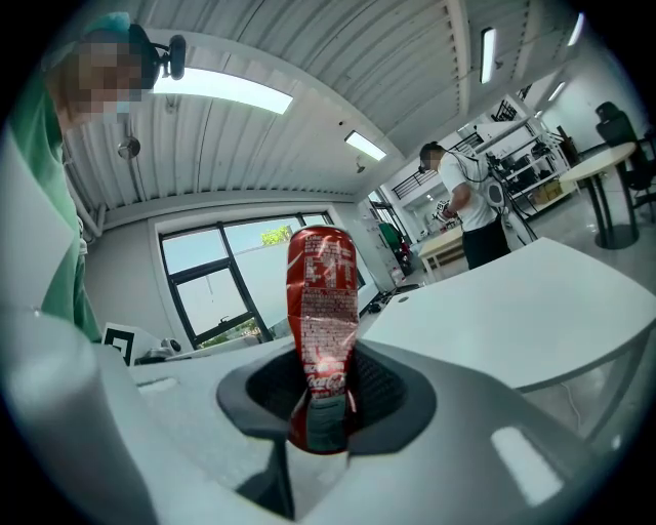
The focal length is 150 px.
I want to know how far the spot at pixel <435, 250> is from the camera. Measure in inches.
56.5 in
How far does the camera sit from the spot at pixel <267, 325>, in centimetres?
204.0 cm
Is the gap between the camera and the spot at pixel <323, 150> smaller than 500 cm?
Yes
